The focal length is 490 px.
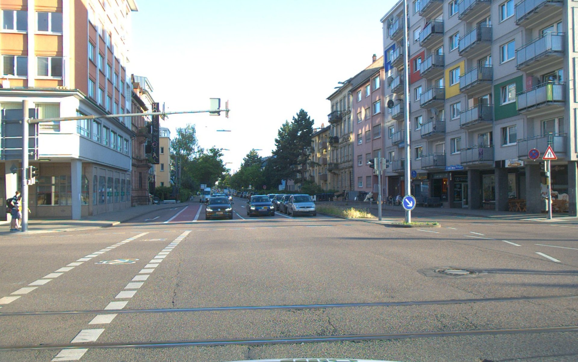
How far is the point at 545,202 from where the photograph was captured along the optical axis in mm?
34501

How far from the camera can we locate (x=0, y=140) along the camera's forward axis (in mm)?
31039

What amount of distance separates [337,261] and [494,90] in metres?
30.1

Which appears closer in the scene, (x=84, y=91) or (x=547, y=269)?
(x=547, y=269)

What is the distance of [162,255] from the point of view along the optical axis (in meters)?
10.8

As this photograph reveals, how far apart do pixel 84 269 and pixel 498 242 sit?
965 cm

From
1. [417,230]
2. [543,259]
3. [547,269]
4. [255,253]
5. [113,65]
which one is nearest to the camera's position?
[547,269]

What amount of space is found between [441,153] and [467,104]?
6343 millimetres

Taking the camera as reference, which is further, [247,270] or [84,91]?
[84,91]

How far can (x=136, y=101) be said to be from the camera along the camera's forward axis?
63969mm

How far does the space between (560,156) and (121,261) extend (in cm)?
2775

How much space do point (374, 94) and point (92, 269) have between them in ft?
177

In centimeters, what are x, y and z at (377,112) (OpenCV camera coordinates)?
(1015, -747, 5847)

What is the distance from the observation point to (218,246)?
1194cm

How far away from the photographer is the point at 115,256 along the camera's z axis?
35.2 feet

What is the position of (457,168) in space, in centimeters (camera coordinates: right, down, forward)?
(1456, -85, 4326)

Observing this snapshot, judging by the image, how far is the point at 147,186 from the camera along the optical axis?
75.8 metres

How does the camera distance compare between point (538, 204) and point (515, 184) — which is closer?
point (538, 204)

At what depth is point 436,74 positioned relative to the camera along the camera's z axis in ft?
148

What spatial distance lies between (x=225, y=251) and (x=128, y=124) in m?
50.1

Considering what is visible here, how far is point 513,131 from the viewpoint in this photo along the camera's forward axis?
108 feet

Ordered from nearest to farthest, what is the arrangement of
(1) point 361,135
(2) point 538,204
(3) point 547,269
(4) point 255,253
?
(3) point 547,269
(4) point 255,253
(2) point 538,204
(1) point 361,135

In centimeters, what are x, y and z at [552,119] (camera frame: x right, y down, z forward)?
(1610, -349, 3028)
